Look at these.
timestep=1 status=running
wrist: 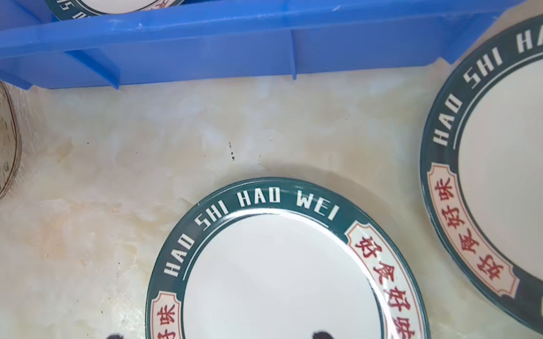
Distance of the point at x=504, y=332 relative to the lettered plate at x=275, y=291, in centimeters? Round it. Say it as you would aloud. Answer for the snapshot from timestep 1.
thirteen centimetres
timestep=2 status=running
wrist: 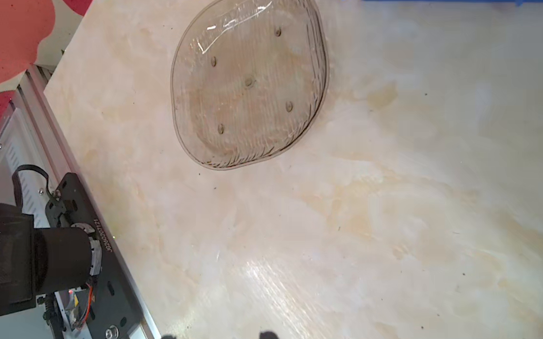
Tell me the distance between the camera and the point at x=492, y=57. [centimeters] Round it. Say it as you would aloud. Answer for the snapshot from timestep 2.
twenty-two centimetres
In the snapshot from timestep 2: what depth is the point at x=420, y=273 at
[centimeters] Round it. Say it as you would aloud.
twenty-two centimetres
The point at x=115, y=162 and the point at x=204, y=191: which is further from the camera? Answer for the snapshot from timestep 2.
the point at x=115, y=162
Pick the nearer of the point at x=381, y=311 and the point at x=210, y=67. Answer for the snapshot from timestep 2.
the point at x=381, y=311
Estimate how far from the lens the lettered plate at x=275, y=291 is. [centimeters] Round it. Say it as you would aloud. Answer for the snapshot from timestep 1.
twenty-three centimetres
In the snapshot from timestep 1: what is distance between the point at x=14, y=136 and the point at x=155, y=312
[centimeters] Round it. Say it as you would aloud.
twenty-one centimetres
